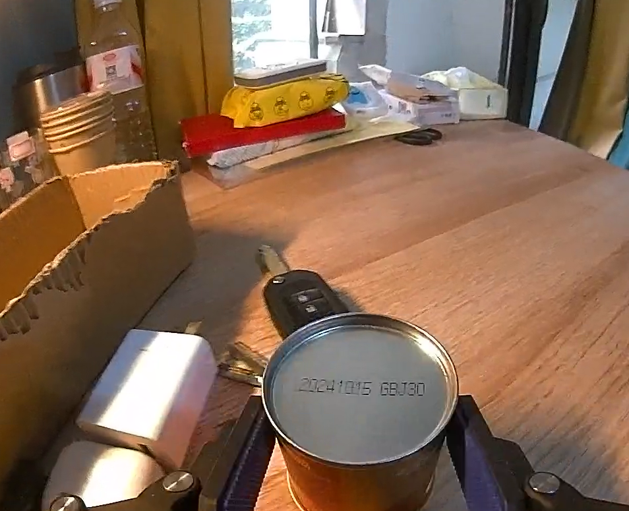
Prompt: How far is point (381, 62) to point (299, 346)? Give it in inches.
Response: Looks like 93.7 inches.

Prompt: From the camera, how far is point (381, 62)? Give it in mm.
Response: 2169 millimeters, roughly.

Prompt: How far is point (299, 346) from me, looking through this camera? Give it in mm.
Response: Close to 122 millimeters.

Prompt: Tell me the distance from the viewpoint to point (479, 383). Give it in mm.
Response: Around 173 millimeters.

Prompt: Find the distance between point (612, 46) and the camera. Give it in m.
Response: Estimated at 0.690 meters.

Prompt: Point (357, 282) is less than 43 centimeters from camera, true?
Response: yep

